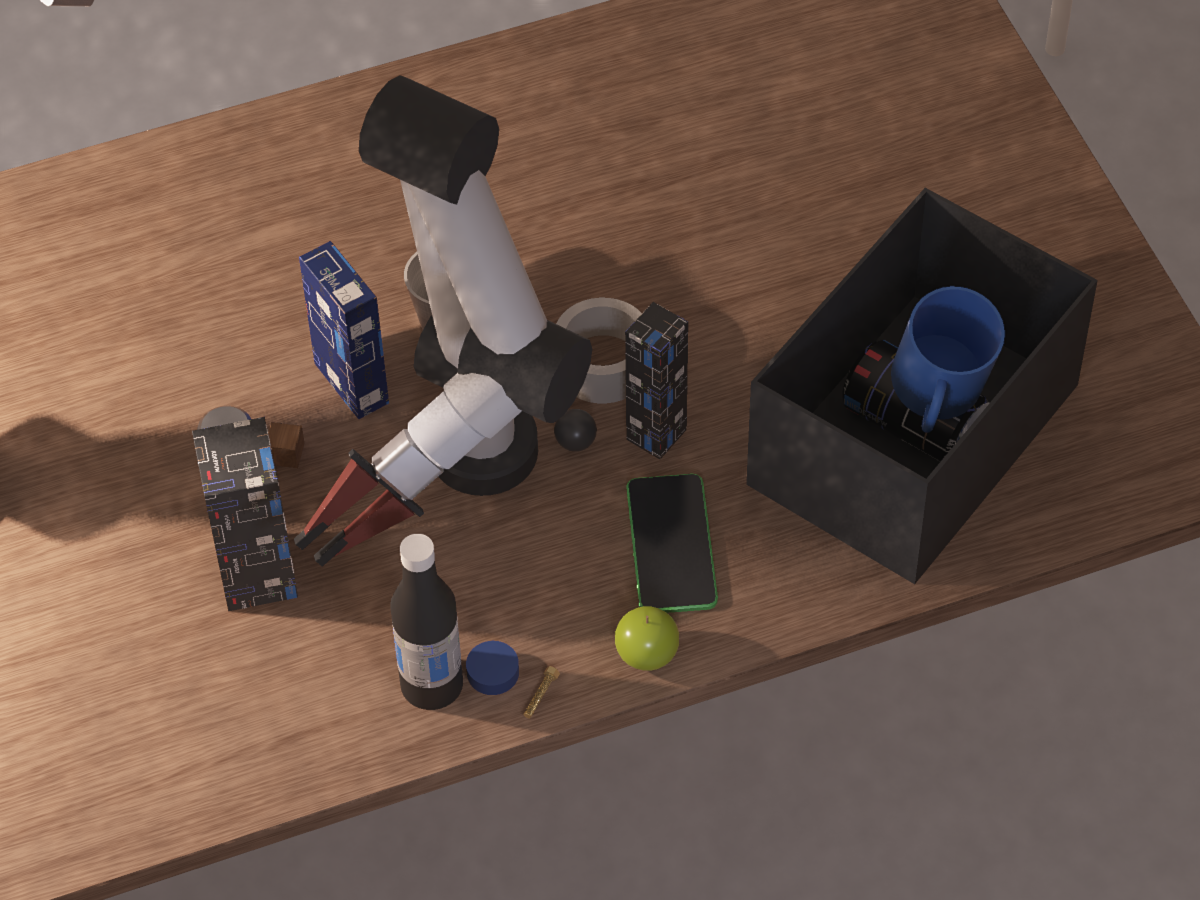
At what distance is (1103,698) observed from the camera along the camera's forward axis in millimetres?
3764

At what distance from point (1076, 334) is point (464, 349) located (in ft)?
2.160

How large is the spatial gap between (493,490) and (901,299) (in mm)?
473

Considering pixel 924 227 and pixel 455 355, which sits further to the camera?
pixel 924 227

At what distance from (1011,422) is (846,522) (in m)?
0.187

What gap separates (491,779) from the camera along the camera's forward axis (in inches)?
146.05

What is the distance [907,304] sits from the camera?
10.453 ft

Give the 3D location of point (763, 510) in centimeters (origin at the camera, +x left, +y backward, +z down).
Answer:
(-16.2, -304.2, 6.0)

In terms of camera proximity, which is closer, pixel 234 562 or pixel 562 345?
pixel 562 345

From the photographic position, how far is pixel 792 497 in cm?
302.1

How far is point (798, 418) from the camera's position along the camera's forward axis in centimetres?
291.3

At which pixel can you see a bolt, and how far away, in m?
(539, 694), 2.910 m

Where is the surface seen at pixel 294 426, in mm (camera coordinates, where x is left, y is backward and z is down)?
(305, -3070, -23)

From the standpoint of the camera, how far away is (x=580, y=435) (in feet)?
10.024

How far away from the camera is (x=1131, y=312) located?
318.0 cm

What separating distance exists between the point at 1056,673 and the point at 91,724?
1.362m

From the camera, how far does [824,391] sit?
3104 millimetres

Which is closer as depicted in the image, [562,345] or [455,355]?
[562,345]
